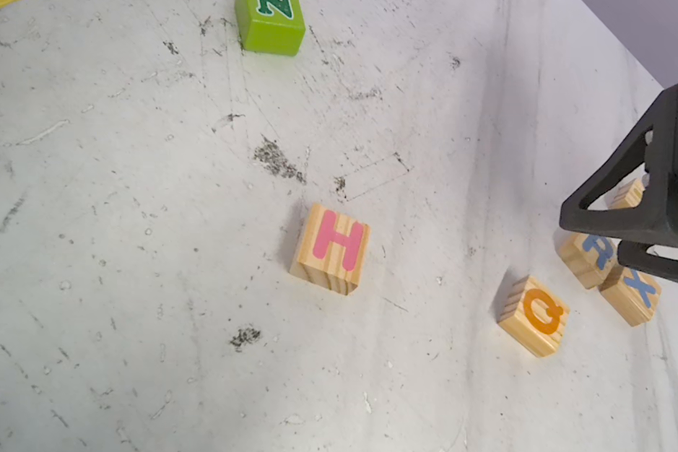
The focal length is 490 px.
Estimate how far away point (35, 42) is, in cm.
20.5
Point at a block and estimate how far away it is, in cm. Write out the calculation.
Position in the image: (266, 1)
Edge pixels: (236, 11), (304, 20)
Span in pixels = sqrt((304 - 236)**2 + (20 - 11)**2) = 69 px
Real span ~ 3.4 cm
Depth = focal length * real span / span in pixels = 490 * 3.4 / 69 = 24.1 cm
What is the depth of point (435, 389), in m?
0.232
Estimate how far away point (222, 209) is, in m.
0.216
